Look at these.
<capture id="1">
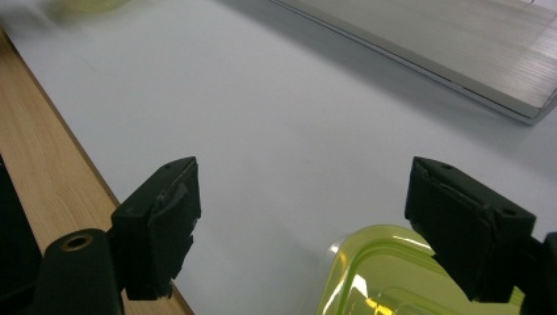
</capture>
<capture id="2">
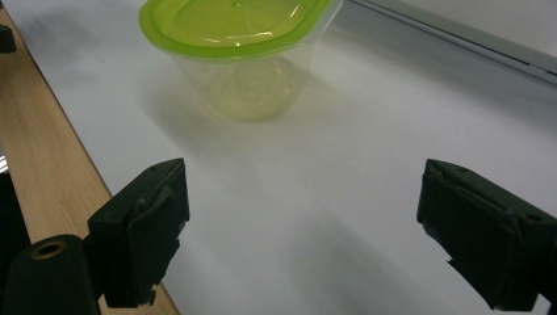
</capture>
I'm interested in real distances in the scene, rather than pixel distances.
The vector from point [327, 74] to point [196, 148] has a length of 10.9 cm.
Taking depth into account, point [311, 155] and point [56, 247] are 13.2 cm apart.
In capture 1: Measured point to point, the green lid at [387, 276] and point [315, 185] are 6.8 cm apart.
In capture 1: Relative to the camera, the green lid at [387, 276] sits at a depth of 15.5 cm.
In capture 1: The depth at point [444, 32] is 26.2 cm.
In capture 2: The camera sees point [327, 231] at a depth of 14.5 cm.
